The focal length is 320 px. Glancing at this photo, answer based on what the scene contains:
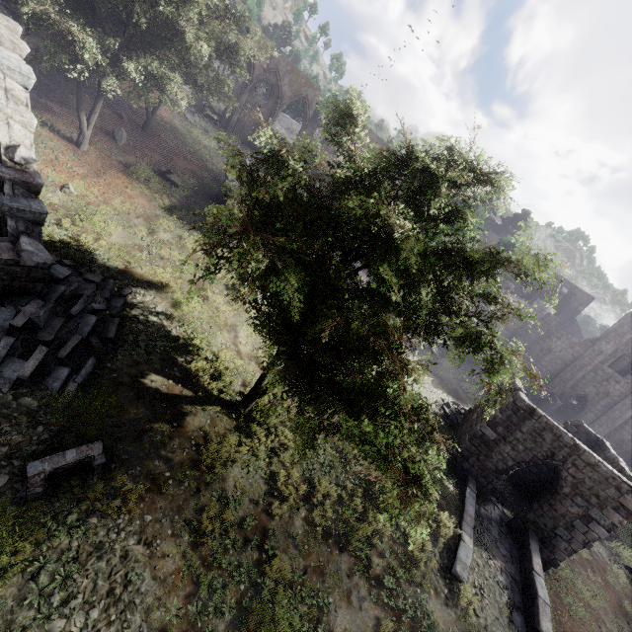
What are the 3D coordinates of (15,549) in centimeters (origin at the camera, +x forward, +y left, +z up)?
(576, 548, -426)

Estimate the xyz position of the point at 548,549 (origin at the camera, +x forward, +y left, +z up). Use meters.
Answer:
(14.27, -10.50, -10.55)

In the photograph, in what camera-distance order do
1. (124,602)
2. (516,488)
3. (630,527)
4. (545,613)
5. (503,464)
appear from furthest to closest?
(630,527) → (516,488) → (503,464) → (545,613) → (124,602)

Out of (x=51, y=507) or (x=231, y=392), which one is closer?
(x=51, y=507)

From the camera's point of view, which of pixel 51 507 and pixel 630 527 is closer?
pixel 51 507

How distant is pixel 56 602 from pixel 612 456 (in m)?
22.0

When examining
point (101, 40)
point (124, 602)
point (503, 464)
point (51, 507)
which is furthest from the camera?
point (503, 464)

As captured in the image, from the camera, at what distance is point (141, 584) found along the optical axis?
6.35 metres

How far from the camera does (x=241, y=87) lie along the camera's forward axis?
33688 millimetres

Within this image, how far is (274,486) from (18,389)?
7.16m

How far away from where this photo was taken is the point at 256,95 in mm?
34938

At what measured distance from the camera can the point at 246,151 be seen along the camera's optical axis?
115 ft

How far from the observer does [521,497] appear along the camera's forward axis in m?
18.7

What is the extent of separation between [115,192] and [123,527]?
14.8m

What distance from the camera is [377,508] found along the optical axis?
439 inches

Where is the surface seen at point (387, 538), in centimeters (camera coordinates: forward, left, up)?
(1048, -238, -739)

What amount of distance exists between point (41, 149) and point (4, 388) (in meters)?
12.3

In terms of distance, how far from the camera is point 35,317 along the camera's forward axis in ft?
26.5

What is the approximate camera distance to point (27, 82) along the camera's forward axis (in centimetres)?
900

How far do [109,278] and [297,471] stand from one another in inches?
383

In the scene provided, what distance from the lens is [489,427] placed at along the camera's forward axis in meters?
15.1

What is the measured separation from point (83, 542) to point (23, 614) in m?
1.15

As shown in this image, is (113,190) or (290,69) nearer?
(113,190)
